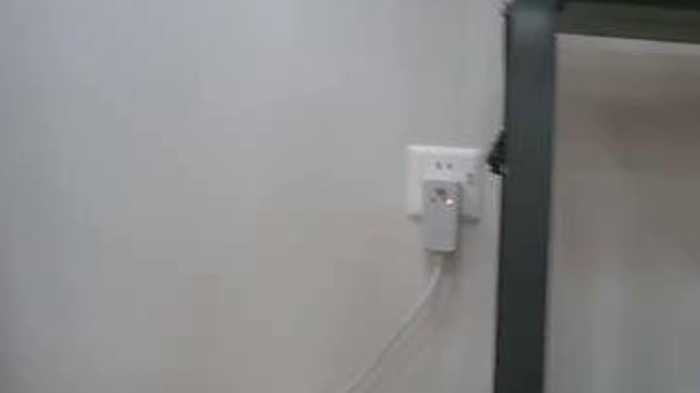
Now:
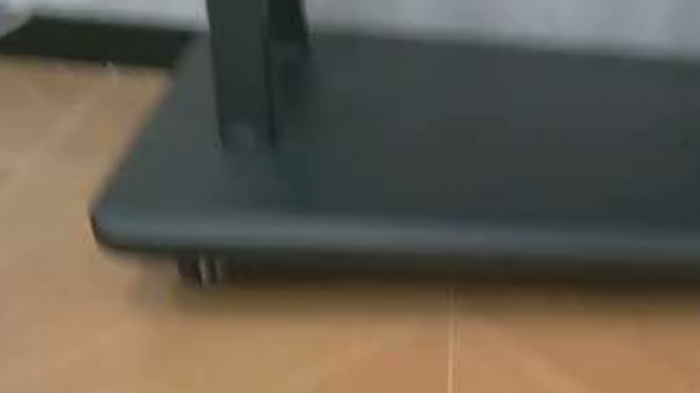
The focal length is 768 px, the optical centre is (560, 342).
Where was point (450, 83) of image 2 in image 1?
out of view
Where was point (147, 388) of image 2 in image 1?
out of view
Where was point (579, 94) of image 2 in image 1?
out of view
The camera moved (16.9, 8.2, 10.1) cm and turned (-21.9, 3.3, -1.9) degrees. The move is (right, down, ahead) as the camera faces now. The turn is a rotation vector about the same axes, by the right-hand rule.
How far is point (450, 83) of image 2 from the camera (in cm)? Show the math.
Match in image 1: out of view, so can't triangulate
Estimated depth ~ 76.7 cm
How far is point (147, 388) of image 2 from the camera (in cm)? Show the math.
Match in image 1: out of view, so can't triangulate
Estimated depth ~ 52.0 cm
